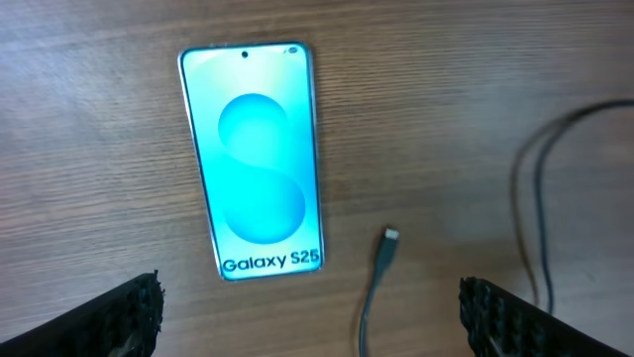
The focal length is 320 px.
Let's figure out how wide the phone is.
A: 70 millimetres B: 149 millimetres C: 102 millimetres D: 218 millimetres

A

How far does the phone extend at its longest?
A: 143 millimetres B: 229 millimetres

A

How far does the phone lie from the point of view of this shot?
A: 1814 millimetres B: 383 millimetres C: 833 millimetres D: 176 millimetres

D

